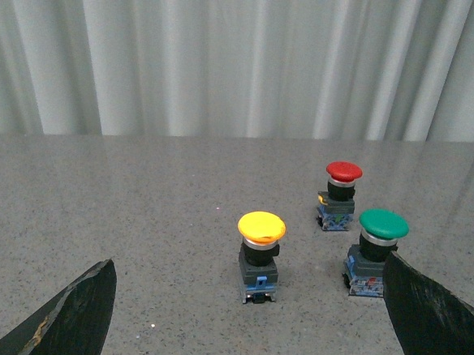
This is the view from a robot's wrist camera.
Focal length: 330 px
If this image were projected onto a thin screen and watched from in front of the screen, would the red button at [345, 172] appear to the left or right of the yellow button at [261, 227]?
=> Right
Starting at the yellow button at [261, 227] in the picture, which horizontal direction leads away from the green button at [382, 223], right or left?
=> Left
If the photo were rotated 360 degrees, which side would the green button at [382, 223] end up on, left or right?
=> Right
If the camera pans left, will the red button at [345, 172] drift toward the middle of the frame?
=> No
